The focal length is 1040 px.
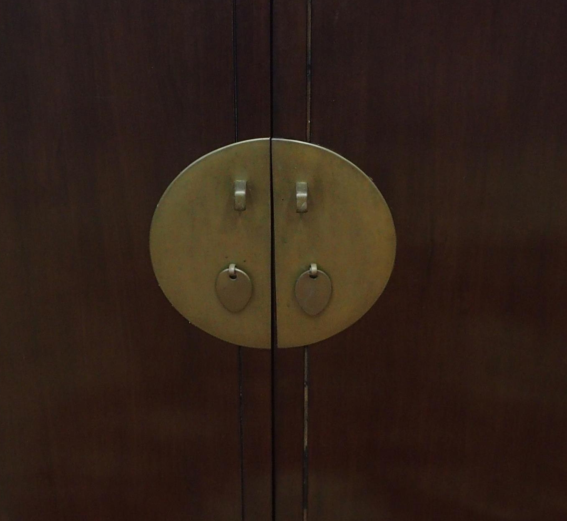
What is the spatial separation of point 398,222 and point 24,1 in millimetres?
460

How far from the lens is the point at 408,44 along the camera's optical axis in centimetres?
106

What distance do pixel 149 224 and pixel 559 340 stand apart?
19.4 inches

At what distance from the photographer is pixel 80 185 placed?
1.13 metres

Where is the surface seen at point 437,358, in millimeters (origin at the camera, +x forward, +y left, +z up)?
(1226, -181, -114)

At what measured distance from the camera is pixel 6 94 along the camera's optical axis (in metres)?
1.08

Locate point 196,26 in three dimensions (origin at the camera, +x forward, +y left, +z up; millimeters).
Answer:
(1045, 88, 237)

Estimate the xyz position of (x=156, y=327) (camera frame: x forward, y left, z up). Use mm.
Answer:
(1208, 147, -77)

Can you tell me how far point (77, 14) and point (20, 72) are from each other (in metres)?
0.09

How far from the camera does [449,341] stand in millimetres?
1217

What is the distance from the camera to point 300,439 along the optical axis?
1.28m

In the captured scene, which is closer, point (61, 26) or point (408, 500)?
point (61, 26)

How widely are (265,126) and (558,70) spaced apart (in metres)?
0.31

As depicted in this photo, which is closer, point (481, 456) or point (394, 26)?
point (394, 26)

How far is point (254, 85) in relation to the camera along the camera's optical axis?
1.07 metres

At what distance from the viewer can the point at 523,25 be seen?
3.44ft

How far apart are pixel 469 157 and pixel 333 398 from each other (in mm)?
337

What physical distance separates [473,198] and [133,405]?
18.6 inches

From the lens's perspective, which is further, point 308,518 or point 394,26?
point 308,518

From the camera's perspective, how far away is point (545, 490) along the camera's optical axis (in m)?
1.31

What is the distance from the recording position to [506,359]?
123cm
